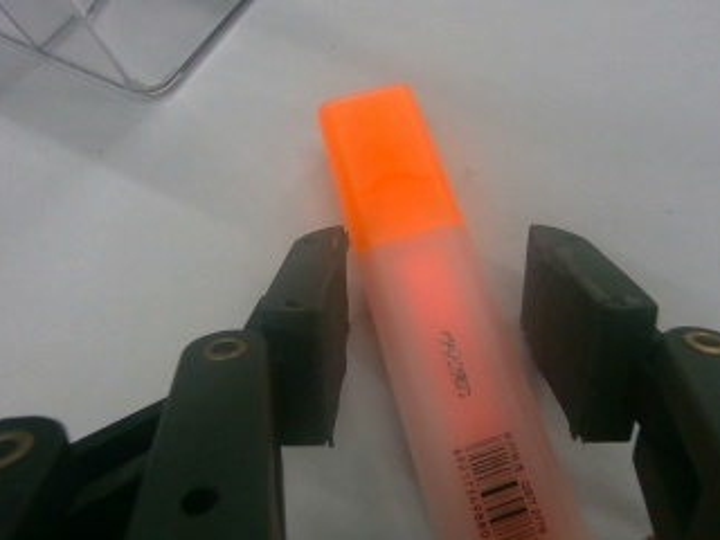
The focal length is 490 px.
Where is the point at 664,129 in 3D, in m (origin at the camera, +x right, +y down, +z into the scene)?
(0.081, -0.037, 0.123)

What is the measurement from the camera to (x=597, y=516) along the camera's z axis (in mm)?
90

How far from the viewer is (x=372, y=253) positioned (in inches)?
3.94

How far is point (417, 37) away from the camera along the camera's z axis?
143 millimetres

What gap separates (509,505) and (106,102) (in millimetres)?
144

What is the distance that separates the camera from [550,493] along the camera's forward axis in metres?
0.08

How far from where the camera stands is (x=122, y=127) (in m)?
0.14

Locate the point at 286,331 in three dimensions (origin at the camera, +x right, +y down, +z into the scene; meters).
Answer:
(-0.010, 0.009, 0.072)

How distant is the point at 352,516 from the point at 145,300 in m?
0.07

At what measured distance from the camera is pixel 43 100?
0.478 feet

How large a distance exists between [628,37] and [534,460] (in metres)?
0.12

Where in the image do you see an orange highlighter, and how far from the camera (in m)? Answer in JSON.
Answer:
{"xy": [433, 327], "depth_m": 0.092}

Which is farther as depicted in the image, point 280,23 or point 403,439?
point 280,23

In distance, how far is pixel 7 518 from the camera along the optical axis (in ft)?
0.16

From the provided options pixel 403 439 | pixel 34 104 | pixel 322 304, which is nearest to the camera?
pixel 322 304

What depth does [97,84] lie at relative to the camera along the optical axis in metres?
0.15
